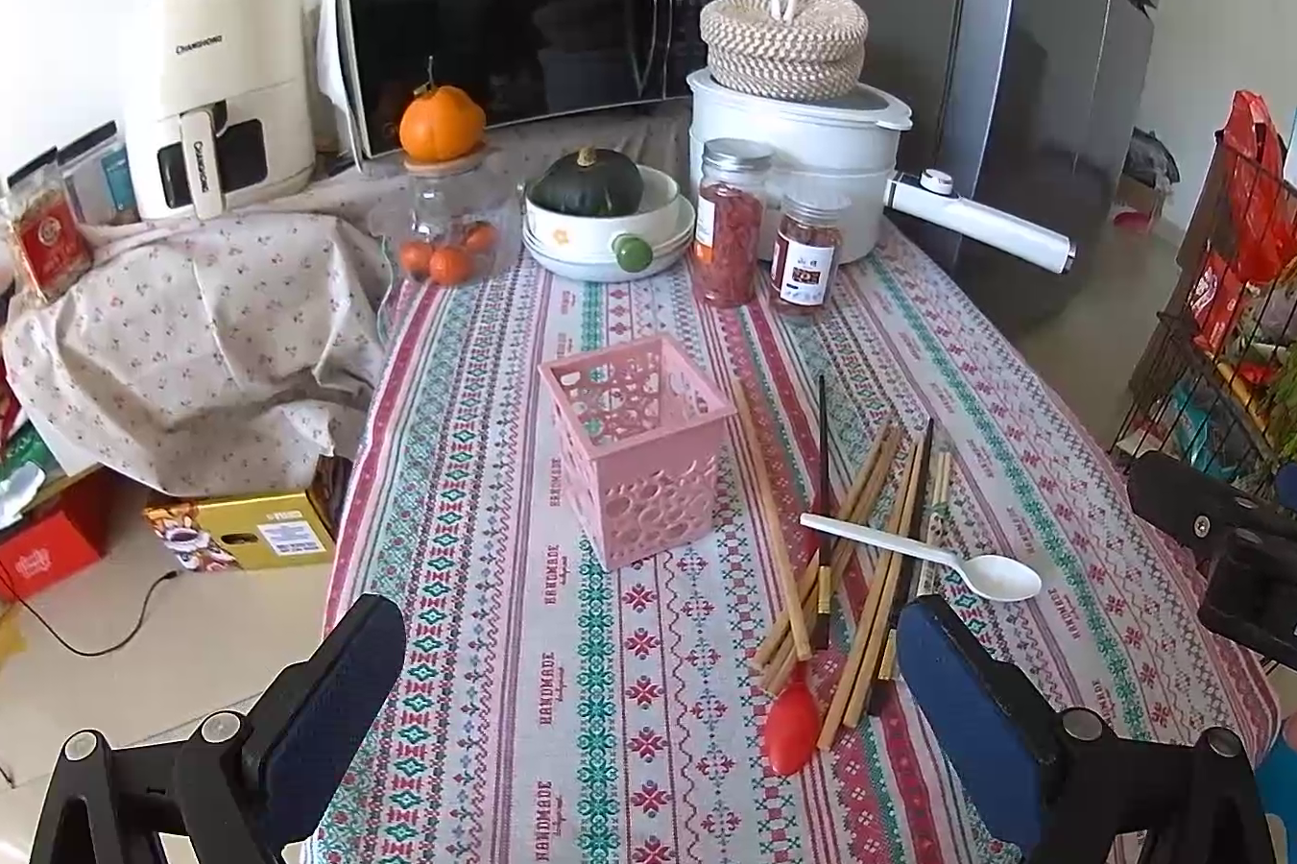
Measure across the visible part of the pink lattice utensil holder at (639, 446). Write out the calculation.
True size ≈ 11.9 cm
Edge pixels: (624, 344), (672, 547)
Size in pixels = √((672 − 624)² + (547 − 344)²) = 209 px
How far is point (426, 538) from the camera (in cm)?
34.1
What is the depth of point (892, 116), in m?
0.469
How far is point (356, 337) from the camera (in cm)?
61.2
